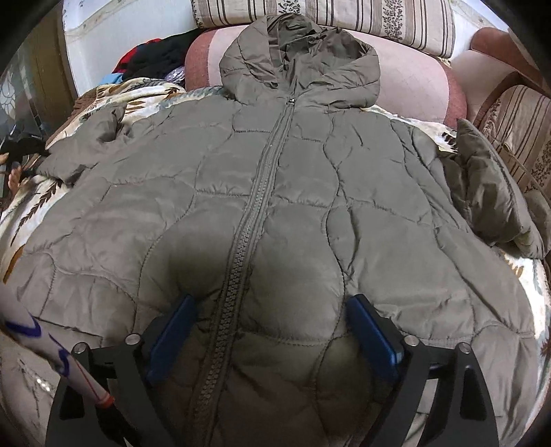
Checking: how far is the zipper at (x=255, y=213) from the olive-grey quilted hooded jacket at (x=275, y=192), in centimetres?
Somewhere around 2.7 centimetres.
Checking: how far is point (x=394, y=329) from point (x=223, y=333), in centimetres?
Somewhere around 7.9 centimetres.
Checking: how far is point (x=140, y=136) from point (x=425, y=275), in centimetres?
Somewhere around 33.3 centimetres.
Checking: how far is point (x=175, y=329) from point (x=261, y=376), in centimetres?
Somewhere around 4.3 centimetres.
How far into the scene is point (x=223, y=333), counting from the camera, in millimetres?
The camera is 95 millimetres from point (x=223, y=333).
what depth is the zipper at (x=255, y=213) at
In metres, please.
The camera is 0.141 metres from the zipper at (x=255, y=213).
